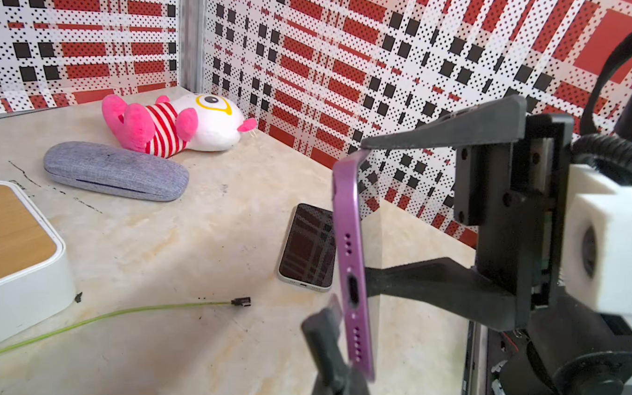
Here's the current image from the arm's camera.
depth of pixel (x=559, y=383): 0.256 m
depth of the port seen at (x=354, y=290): 0.095 m
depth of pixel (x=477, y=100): 0.521 m
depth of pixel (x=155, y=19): 0.656 m
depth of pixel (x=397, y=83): 0.572 m
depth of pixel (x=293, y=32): 0.628 m
